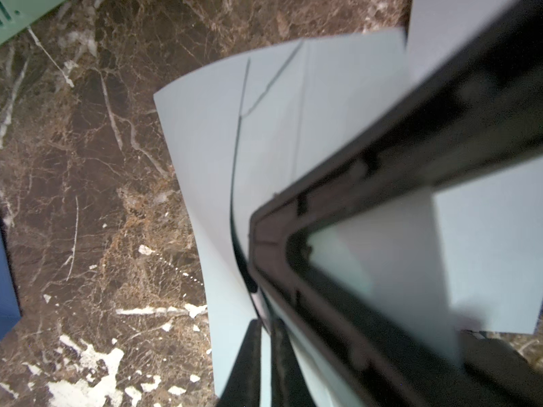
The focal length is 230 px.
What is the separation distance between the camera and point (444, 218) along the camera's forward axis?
0.502 feet

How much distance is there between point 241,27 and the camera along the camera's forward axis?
0.443 feet

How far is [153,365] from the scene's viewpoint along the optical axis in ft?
0.615

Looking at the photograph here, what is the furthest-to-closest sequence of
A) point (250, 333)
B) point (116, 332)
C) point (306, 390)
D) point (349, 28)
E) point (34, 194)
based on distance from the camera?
point (116, 332) > point (34, 194) > point (349, 28) > point (250, 333) > point (306, 390)

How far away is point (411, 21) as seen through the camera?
0.428ft

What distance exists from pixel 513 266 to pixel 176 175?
0.236m

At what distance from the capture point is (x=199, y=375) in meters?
0.188

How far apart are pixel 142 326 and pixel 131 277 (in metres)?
0.040

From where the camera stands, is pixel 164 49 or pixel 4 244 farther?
pixel 4 244

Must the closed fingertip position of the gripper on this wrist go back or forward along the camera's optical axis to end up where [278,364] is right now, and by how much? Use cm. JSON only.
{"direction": "back", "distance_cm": 2.3}

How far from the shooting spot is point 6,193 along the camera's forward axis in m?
0.159

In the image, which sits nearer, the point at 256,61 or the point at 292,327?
the point at 292,327

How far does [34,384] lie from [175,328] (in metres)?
0.146

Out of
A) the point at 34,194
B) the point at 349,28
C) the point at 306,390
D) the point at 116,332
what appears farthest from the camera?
the point at 116,332

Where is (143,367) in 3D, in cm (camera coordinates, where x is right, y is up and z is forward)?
(-10.8, -12.9, 18.8)

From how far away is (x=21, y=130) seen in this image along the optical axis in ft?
0.492

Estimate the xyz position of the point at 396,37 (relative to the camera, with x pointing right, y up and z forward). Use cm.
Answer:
(7.2, 9.0, 13.4)

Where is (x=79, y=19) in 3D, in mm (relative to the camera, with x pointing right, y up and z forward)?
(-117, 105, 135)

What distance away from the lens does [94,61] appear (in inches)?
5.51

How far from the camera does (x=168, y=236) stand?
163 mm

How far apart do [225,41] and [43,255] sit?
0.652ft

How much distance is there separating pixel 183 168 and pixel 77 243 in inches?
3.94

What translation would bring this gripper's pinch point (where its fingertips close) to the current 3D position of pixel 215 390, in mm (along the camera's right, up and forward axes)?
(-45, -98, 95)

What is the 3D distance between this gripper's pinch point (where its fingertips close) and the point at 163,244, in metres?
0.106

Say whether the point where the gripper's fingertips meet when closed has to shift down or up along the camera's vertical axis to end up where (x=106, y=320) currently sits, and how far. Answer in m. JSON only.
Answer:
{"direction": "down", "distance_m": 0.038}

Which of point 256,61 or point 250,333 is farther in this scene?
point 256,61

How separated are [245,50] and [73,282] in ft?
0.670
